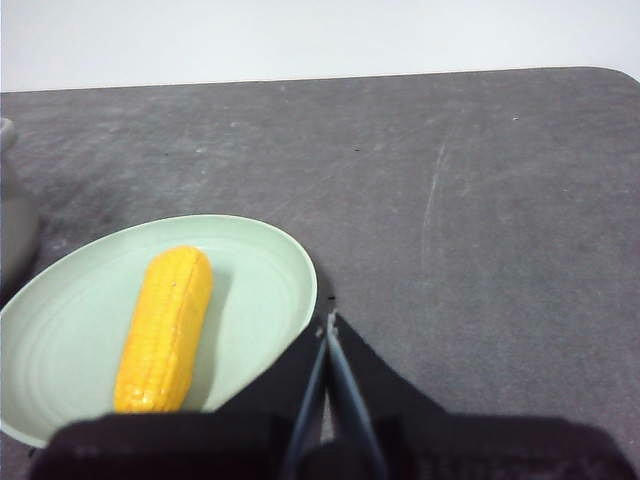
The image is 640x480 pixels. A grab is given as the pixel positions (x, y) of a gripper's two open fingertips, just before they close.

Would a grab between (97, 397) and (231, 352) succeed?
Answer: Yes

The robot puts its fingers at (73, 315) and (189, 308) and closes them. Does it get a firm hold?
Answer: No

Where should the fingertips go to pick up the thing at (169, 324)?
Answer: [[106, 347], [239, 337]]

